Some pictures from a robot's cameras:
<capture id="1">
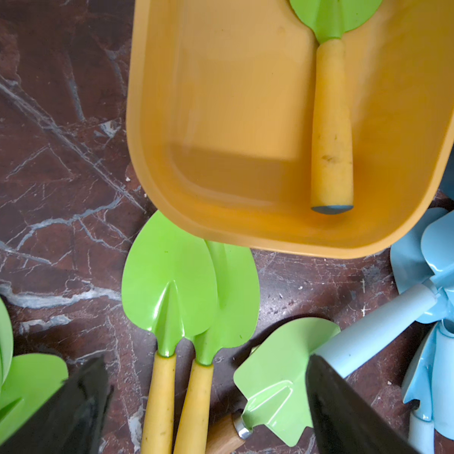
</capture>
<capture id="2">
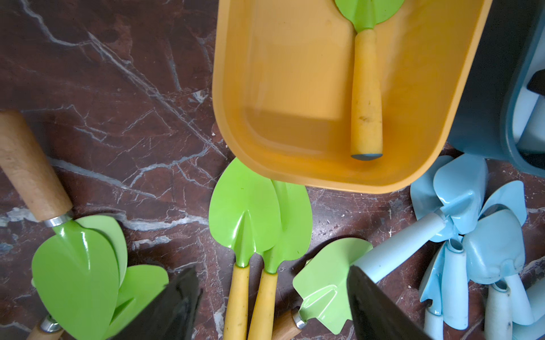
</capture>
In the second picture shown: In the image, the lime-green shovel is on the right.
